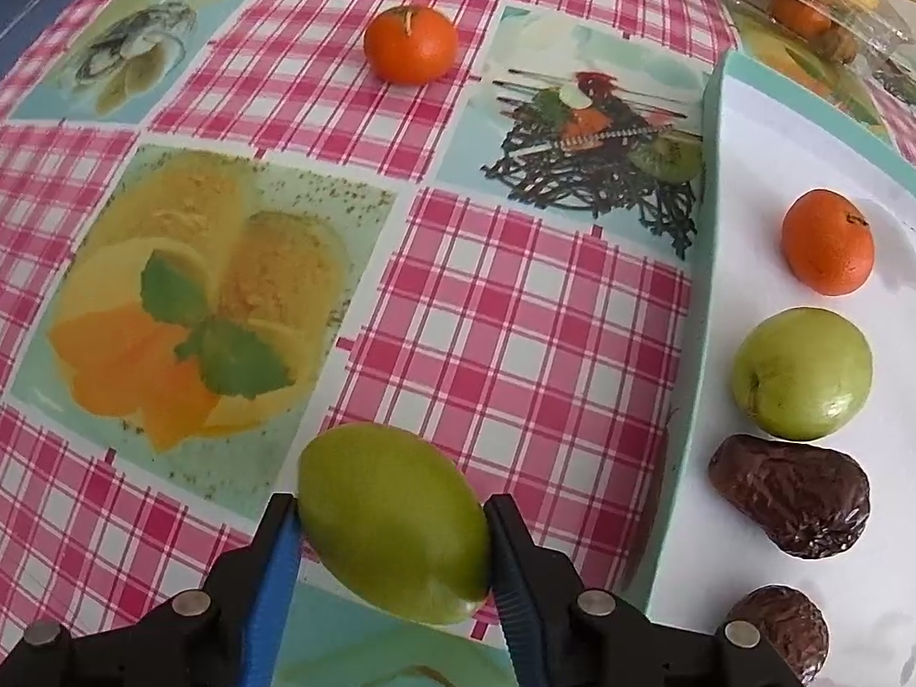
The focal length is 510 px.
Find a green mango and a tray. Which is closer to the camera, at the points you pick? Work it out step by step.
Green mango: pixel (390, 522), depth ≈ 9.7 cm
Tray: pixel (696, 338), depth ≈ 12.0 cm
Depths: 9.7 < 12.0
Closer: green mango
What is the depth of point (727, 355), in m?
0.136
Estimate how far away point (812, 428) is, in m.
0.103
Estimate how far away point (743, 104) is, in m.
0.157
